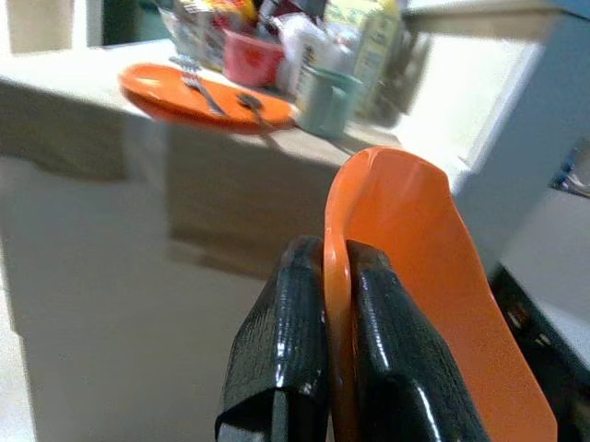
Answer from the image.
If I'm looking through this camera, how far away is the spot at x=65, y=216? A rough figure will do.
460 mm.
How far does the spot at x=99, y=235 lie from the point of view of this shot? A rough figure will do.
475 mm.
Checking: how far is the spot at x=213, y=35 from my camera right now? A rough figure will do.
749 mm.
I need to know which is nearer the camera, the spot at x=364, y=334 or the spot at x=300, y=122.
The spot at x=364, y=334.
Looking at this photo, what's the depth of the spot at x=314, y=308? A rough figure will do.
67 mm.
